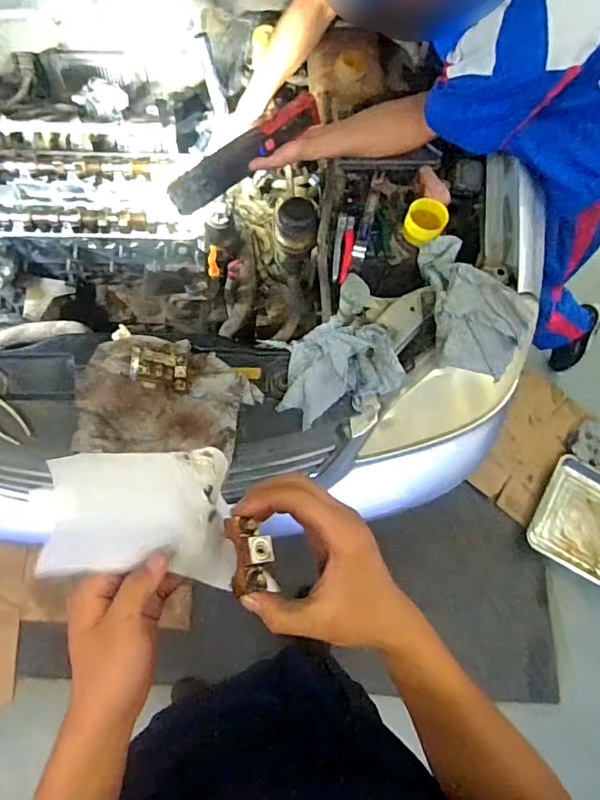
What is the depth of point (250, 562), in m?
0.358
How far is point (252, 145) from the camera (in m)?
0.841
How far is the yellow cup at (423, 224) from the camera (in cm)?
92.6
